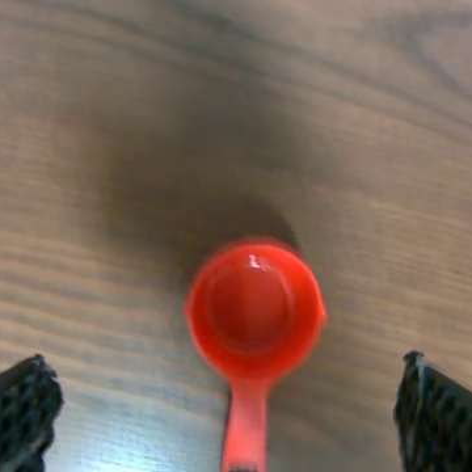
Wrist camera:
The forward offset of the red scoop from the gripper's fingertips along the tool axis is 11.2 centimetres.
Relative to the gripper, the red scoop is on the right.
